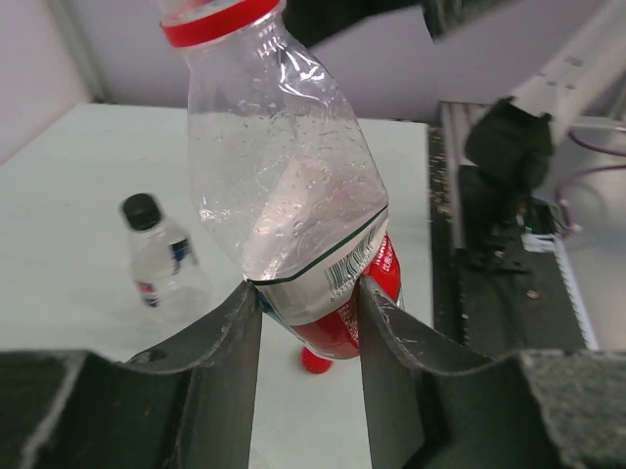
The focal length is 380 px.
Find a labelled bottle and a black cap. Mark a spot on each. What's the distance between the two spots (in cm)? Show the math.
Labelled bottle: pixel (168, 277), depth ~ 34.9 cm
Black cap: pixel (140, 209), depth ~ 31.3 cm
Offset across the image ~ 6.1 cm
Depth offset = 34.9 - 31.3 = 3.6 cm
Total distance = sqrt(offset across the image**2 + depth offset**2) = sqrt(6.1**2 + 3.6**2) = 7.1 cm
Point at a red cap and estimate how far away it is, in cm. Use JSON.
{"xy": [225, 21], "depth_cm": 8.9}
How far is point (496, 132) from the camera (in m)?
0.409
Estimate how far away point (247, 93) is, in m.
0.099
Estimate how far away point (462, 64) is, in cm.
66.6
